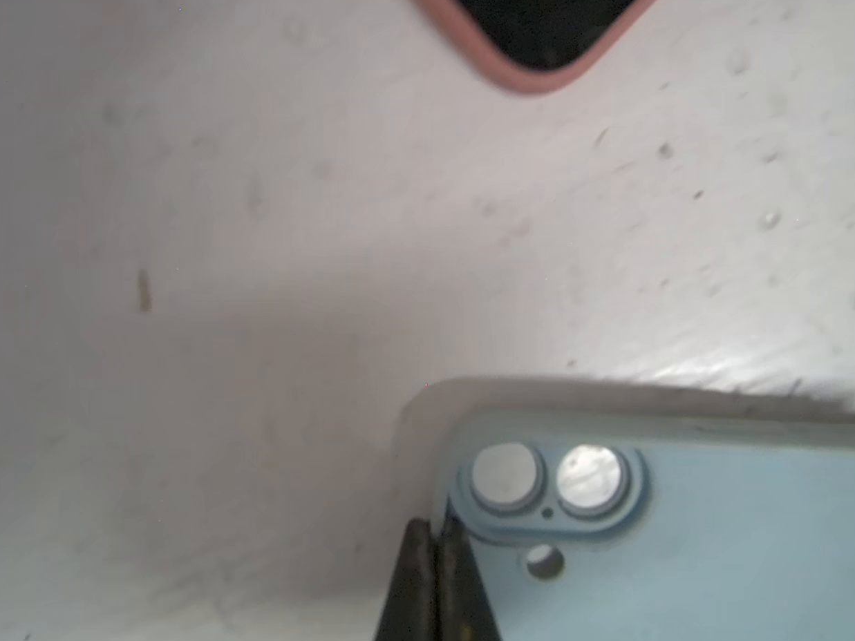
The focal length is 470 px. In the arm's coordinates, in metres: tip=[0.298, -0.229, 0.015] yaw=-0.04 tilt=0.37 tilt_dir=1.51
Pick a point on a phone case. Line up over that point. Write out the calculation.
Phone case: pixel (514, 76)
Spot straight below the gripper: (426, 524)
Offset right in the picture ≈ 0.015 m
Offset up in the picture ≈ 0.084 m
Picture right, in the arm's axes = (cos(yaw), sin(yaw)) = (cos(-0.04), sin(-0.04)) = (0.999, -0.040)
Picture up, in the arm's axes = (-sin(yaw), cos(yaw)) = (0.040, 0.999)
Move = offset right * picture right + offset up * picture up = 0.015 * (0.999, -0.040) + 0.084 * (0.040, 0.999) = (0.018, 0.083) m
Goal = tip + move = (0.298, -0.229) + (0.018, 0.083) = (0.316, -0.146) m
Distance to move = sqrt(0.018^2 + 0.083^2) = 0.085 m
Lined up before the move (within 0.02 m)? 0.085 >= 0.02, so no
